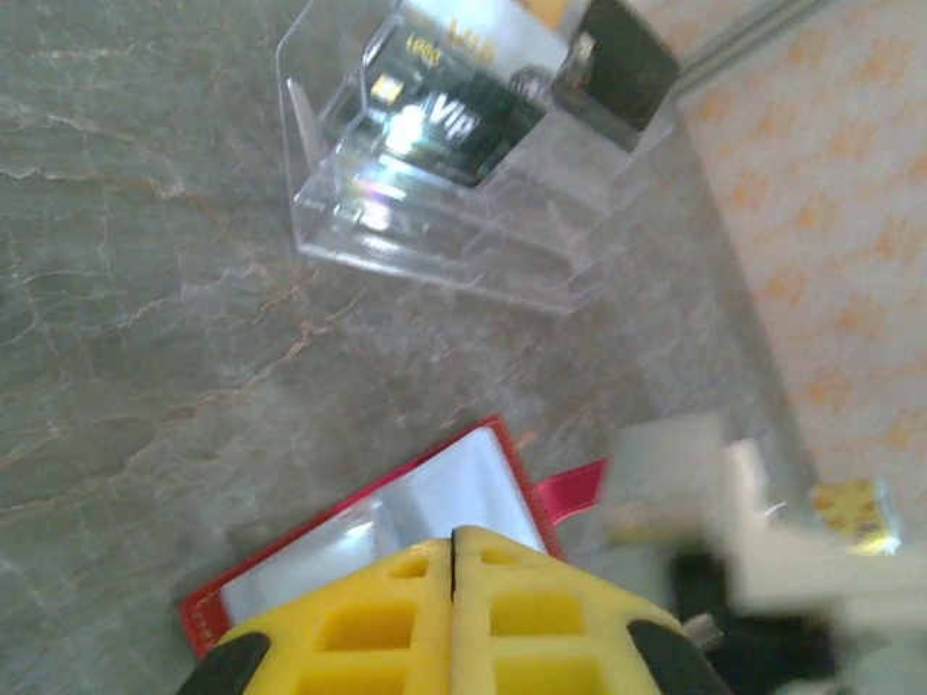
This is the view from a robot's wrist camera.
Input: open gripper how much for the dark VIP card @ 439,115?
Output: ~0.051 m
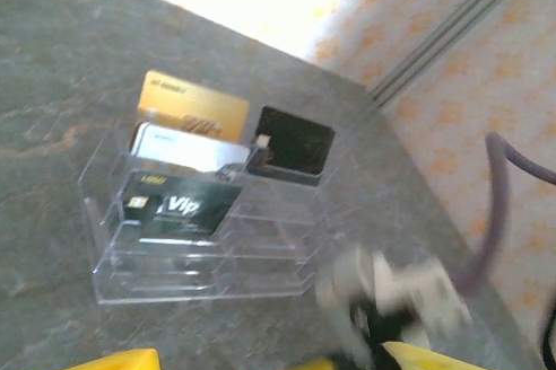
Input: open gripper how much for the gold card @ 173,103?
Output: ~0.032 m
